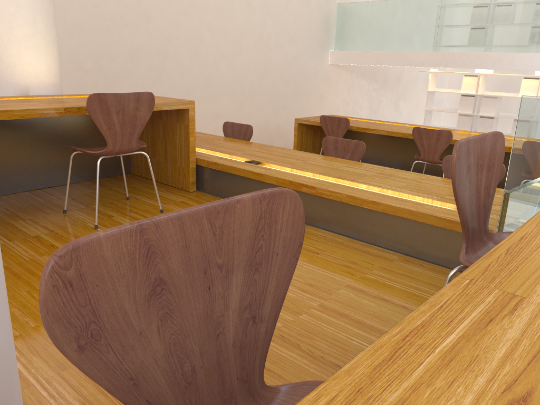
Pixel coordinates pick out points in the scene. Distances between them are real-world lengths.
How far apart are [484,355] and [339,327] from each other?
1.19 m

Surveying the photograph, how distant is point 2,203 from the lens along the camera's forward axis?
2797 mm

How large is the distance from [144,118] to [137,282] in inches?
84.8

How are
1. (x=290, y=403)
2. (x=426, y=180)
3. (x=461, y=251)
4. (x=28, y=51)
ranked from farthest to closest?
(x=28, y=51)
(x=426, y=180)
(x=461, y=251)
(x=290, y=403)

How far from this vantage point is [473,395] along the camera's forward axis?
1.28 ft

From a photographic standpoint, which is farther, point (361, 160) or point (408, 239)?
point (361, 160)

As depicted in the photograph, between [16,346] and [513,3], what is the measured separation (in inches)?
273

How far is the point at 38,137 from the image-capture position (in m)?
3.05

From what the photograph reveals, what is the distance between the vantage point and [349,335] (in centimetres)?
156

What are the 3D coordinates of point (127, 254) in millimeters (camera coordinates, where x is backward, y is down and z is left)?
(-500, 56, 153)

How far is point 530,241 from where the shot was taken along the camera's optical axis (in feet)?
2.44

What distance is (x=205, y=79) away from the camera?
20.4 feet

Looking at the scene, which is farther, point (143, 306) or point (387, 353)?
point (143, 306)

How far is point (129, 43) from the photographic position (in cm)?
531

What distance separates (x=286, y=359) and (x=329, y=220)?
119 centimetres

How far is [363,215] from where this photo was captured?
93.0 inches

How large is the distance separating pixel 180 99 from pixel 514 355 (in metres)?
2.87

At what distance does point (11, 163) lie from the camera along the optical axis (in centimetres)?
296

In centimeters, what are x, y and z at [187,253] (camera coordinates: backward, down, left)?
(-57, 6, 10)

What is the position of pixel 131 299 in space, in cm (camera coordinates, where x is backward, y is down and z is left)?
(-51, 11, 15)

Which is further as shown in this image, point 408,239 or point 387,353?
point 408,239

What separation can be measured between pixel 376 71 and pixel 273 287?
9343 millimetres

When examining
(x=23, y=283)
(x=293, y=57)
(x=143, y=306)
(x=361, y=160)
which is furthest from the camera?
(x=293, y=57)
